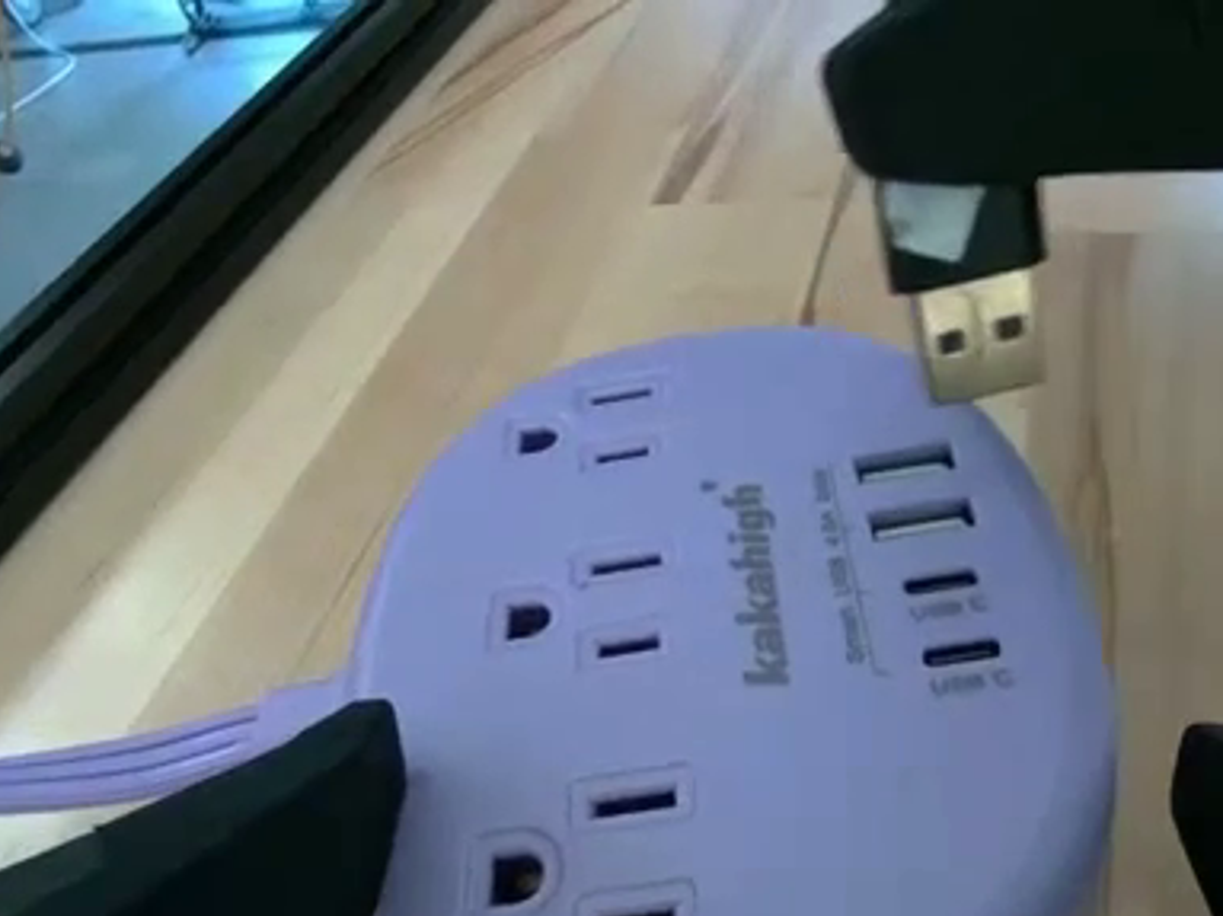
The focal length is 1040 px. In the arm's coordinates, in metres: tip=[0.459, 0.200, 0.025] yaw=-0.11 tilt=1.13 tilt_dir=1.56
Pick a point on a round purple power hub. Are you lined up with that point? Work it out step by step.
Round purple power hub: pixel (732, 659)
Where the gripper would land if lowered straight down: (797, 766)
Offset right in the image ≈ -0.005 m
Offset up in the image ≈ 0.007 m
Image right, in the arm's axes = (cos(yaw), sin(yaw)) = (cos(-0.11), sin(-0.11)) = (0.994, -0.110)
Image up, in the arm's axes = (-sin(yaw), cos(yaw)) = (0.110, 0.994)
Move = offset right × image right + offset up × image up = -0.005 × (0.994, -0.110) + 0.007 × (0.110, 0.994) = (-0.004, 0.008) m
New position = tip + move = (0.459, 0.200) + (-0.004, 0.008) = (0.455, 0.208) m
Length of the move = √((-0.004)² + 0.008²) = 0.009 m
Lined up (within 0.02 m)? 0.009 < 0.02, so yes
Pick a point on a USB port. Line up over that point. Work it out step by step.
USB port: pixel (930, 515)
Where the gripper would land if lowered straight down: (797, 766)
Offset right in the image ≈ 0.018 m
Offset up in the image ≈ 0.025 m
Image right, in the arm's axes = (cos(yaw), sin(yaw)) = (cos(-0.11), sin(-0.11)) = (0.994, -0.110)
Image up, in the arm's axes = (-sin(yaw), cos(yaw)) = (0.110, 0.994)
Move = offset right × image right + offset up × image up = 0.018 × (0.994, -0.110) + 0.025 × (0.110, 0.994) = (0.021, 0.023) m
New position = tip + move = (0.459, 0.200) + (0.021, 0.023) = (0.480, 0.223) m
Length of the move = √(0.021² + 0.023²) = 0.031 m
Lined up already (within 0.02 m)? 0.031 ≥ 0.02, so no
